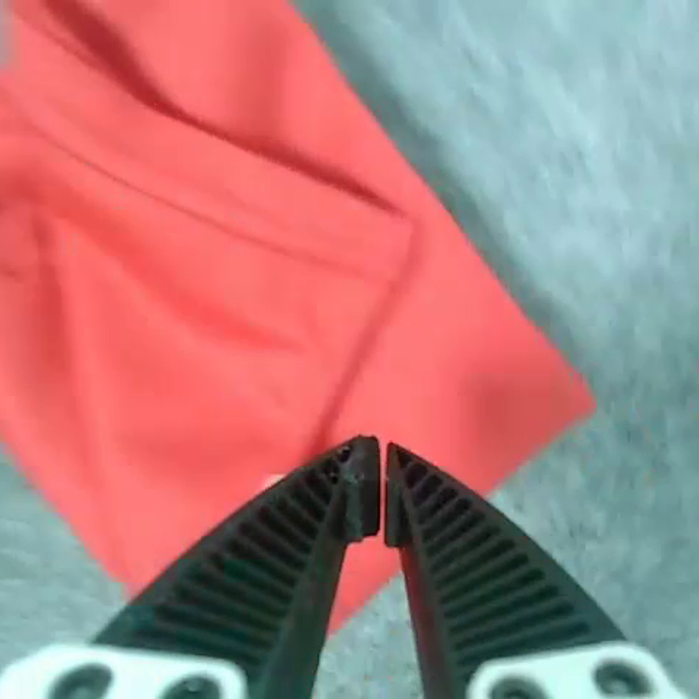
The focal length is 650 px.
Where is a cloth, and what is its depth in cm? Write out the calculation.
Position in the image: (208, 283)
Edge pixels: (1, 438), (386, 139)
Apparent span = sqrt((386 - 1)^2 + (438 - 139)^2) = 487 px
Actual span: about 13.3 cm
Distance from the camera = focal length * actual span / apparent span = 650 * 13.3 / 487 = 17.8 cm
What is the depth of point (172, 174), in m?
0.174
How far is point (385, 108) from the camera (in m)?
0.181
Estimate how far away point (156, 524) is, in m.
0.186
